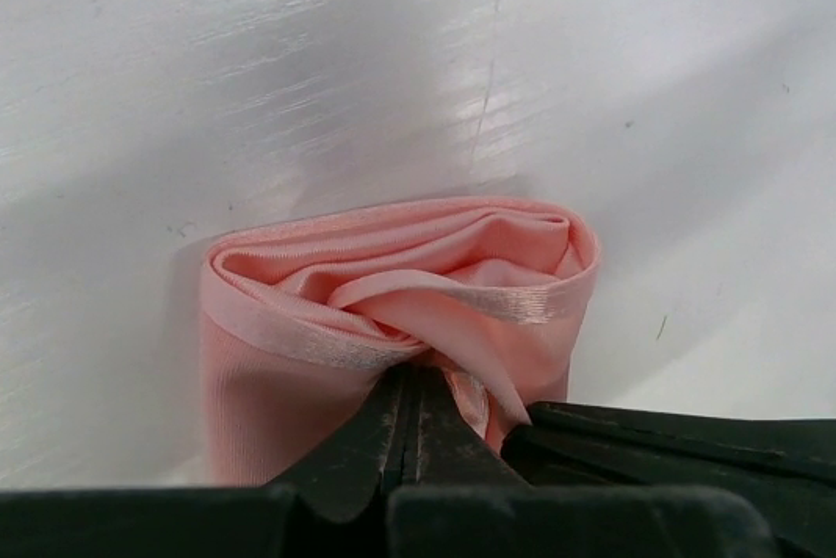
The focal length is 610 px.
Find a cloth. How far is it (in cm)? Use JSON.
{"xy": [475, 287], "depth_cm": 12.1}
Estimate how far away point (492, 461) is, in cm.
8.5
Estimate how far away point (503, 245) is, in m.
0.135
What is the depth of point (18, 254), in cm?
10.1
